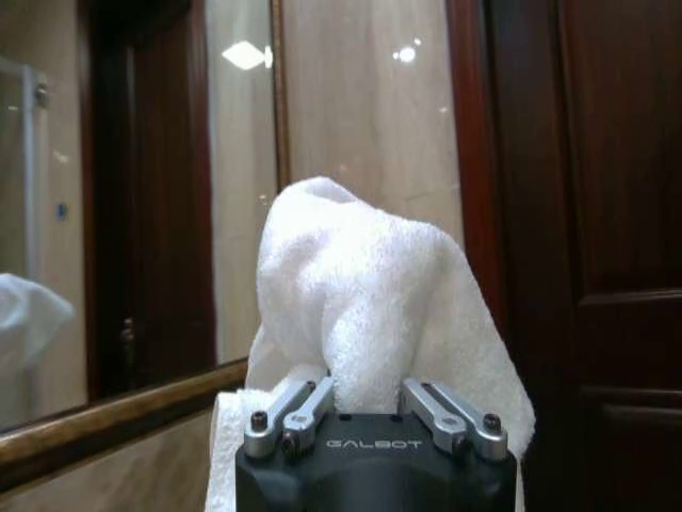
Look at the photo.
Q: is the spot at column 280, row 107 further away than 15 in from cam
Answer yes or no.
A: yes
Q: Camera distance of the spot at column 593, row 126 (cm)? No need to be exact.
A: about 70 cm
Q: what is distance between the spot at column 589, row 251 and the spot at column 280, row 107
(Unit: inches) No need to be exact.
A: about 28 in
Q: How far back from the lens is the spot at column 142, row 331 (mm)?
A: about 1418 mm
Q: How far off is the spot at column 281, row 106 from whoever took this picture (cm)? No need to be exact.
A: about 82 cm
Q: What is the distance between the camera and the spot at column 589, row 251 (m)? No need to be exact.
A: about 0.70 m
